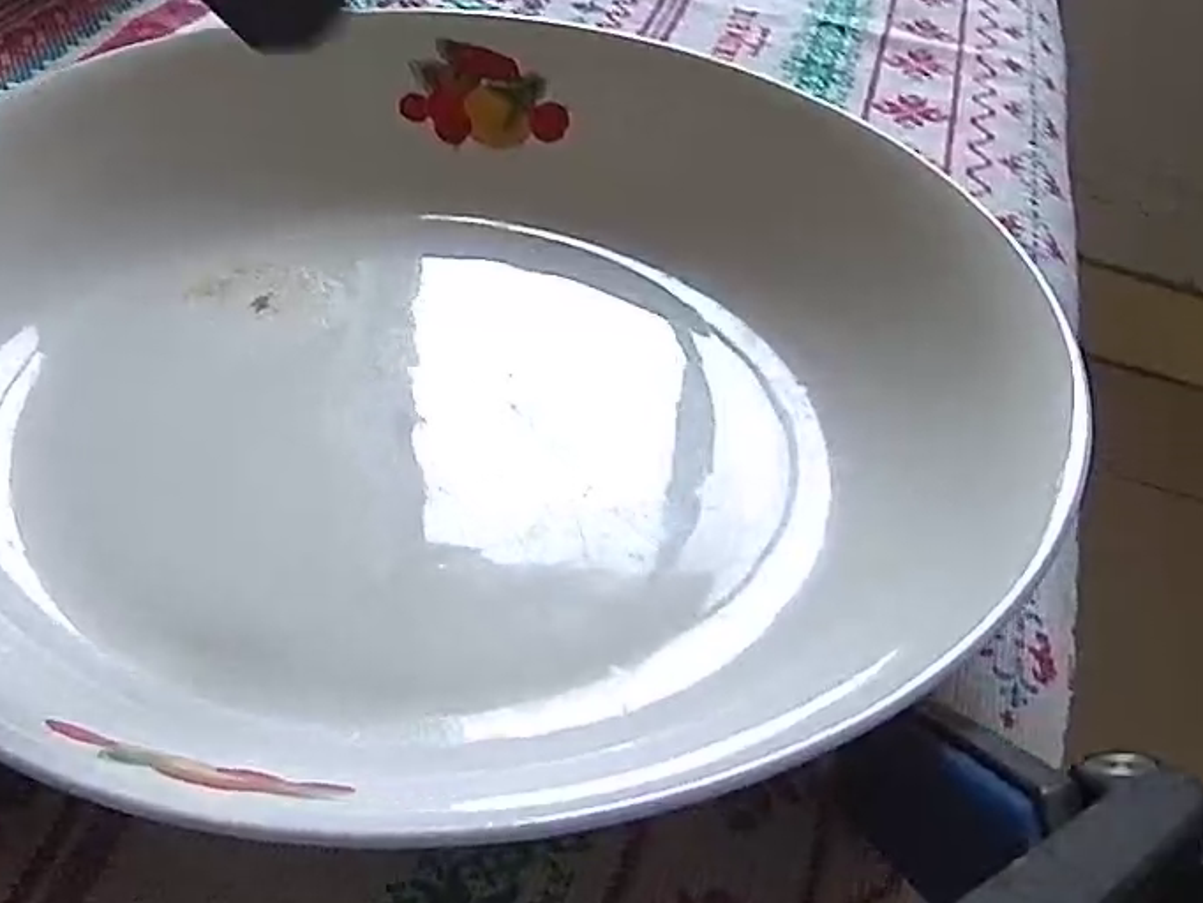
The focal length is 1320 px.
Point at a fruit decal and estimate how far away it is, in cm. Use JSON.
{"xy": [478, 94], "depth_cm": 25.0}
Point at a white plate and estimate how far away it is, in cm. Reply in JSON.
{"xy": [272, 461], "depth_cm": 19.0}
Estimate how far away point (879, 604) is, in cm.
13.8
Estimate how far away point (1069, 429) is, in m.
0.138
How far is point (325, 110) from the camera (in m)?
0.247
